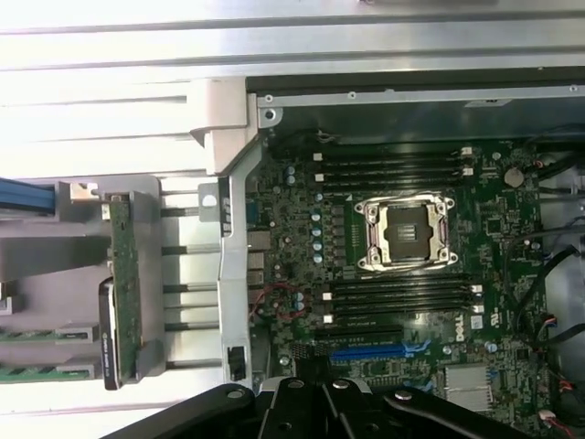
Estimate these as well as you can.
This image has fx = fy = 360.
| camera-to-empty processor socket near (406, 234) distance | 0.36 metres. |
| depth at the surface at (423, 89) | 0.22 metres. |
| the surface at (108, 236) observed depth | 0.36 metres. |
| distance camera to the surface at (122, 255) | 0.31 metres. |
